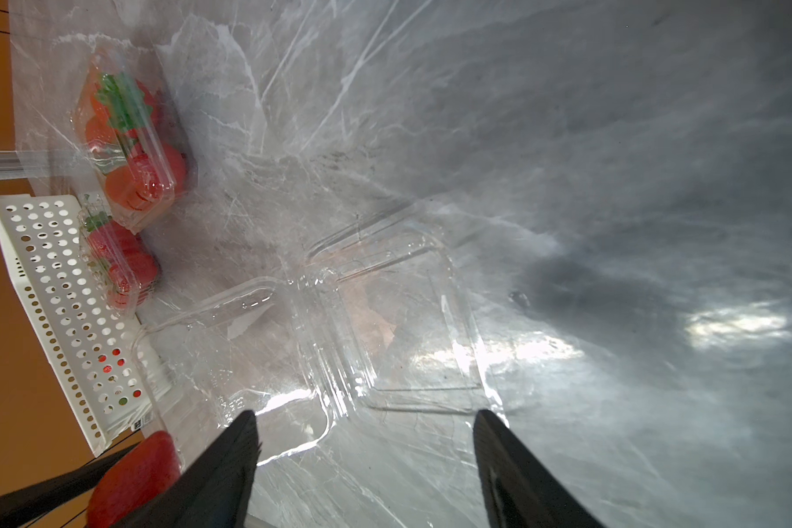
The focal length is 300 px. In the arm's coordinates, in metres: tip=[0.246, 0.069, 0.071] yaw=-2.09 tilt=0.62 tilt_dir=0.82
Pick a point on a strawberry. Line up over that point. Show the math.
Strawberry: at (147, 471)
Going straight down, the gripper lands at: (441, 334)
Error right in the image: about -0.111 m
Error up in the image: about -0.064 m
Image right, in the arm's axes = (cos(yaw), sin(yaw)) = (cos(-2.09), sin(-2.09)) = (-0.496, -0.868)
Image up, in the arm's axes = (-sin(yaw), cos(yaw)) = (0.868, -0.496)
Move = error right * image right + error up * image up = -0.111 * (-0.496, -0.868) + (-0.064) * (0.868, -0.496) = (0.000, 0.128) m
New position = tip + move = (0.246, 0.069) + (0.000, 0.128) = (0.246, 0.197) m
Distance to move = sqrt(0.000^2 + 0.128^2) = 0.128 m
Lined up already (within 0.02 m)? 0.128 >= 0.02, so no
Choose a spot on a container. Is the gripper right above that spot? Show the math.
Container: at (130, 134)
Going straight down, the gripper lands at: (441, 334)
Error right in the image: about -0.214 m
Error up in the image: about 0.087 m
Image right, in the arm's axes = (cos(yaw), sin(yaw)) = (cos(-2.09), sin(-2.09)) = (-0.496, -0.868)
Image up, in the arm's axes = (-sin(yaw), cos(yaw)) = (0.868, -0.496)
Move = error right * image right + error up * image up = -0.214 * (-0.496, -0.868) + 0.087 * (0.868, -0.496) = (0.182, 0.143) m
New position = tip + move = (0.246, 0.069) + (0.182, 0.143) = (0.428, 0.212) m
Distance to move = sqrt(0.182^2 + 0.143^2) = 0.231 m
Lined up (within 0.02 m)? 0.231 >= 0.02, so no
